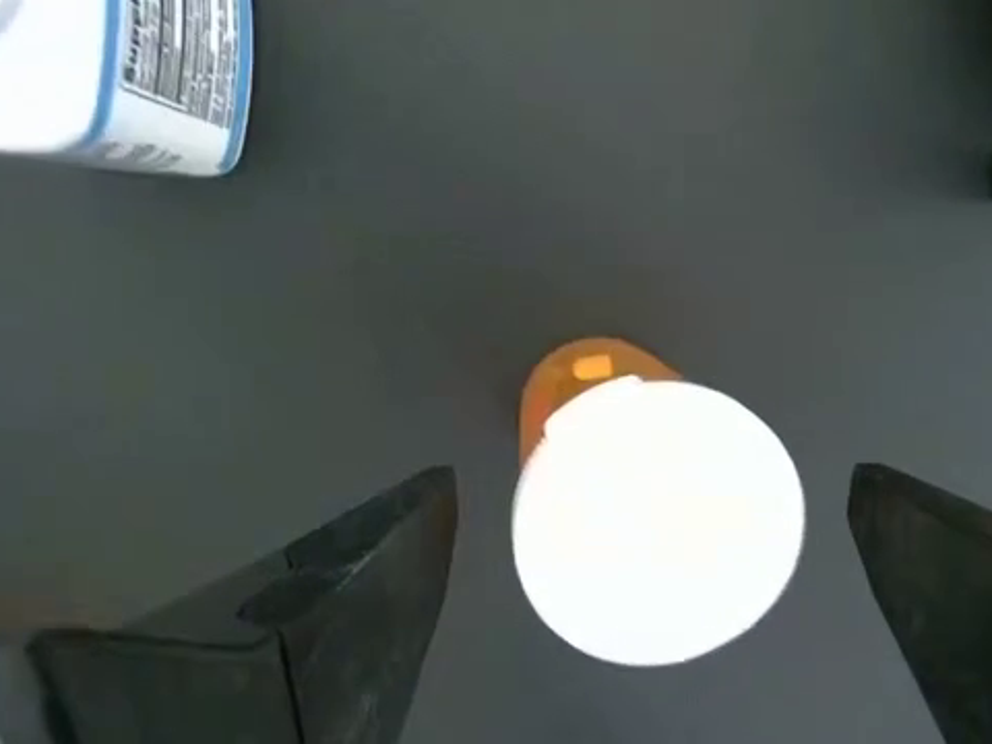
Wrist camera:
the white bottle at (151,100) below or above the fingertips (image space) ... Above.
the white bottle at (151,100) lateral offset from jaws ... Left 8 cm.
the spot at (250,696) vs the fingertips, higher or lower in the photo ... Lower.
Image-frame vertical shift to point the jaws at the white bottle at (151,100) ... Up.
